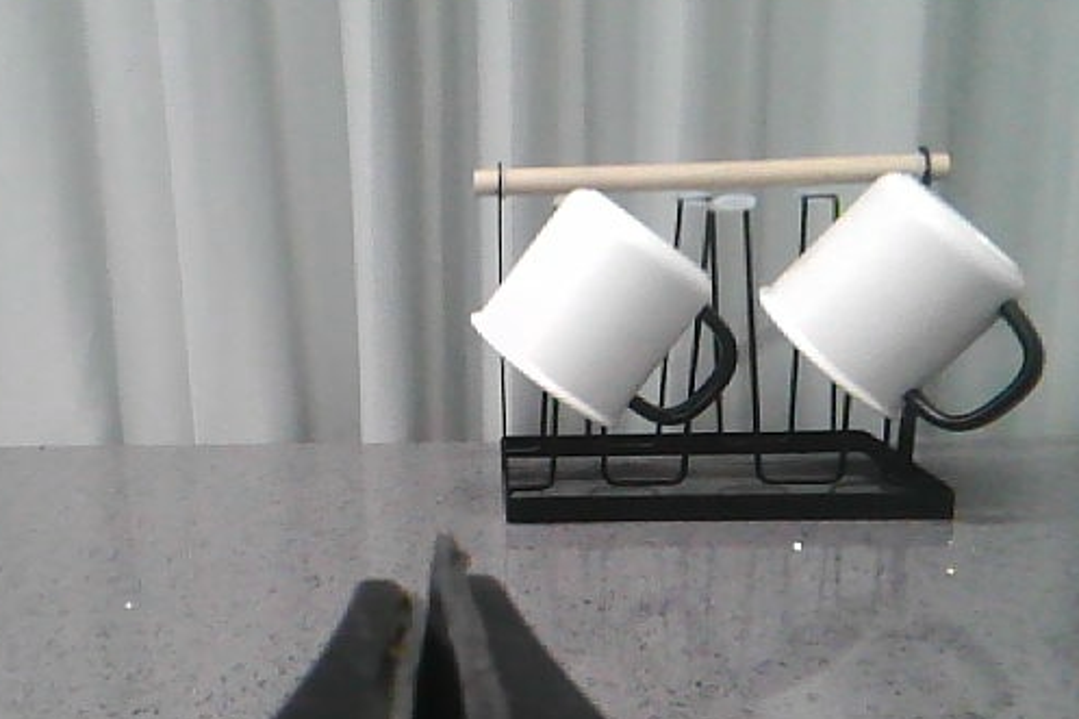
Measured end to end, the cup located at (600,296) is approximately 12.4 centimeters.
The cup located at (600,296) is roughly 8.8 centimeters across.
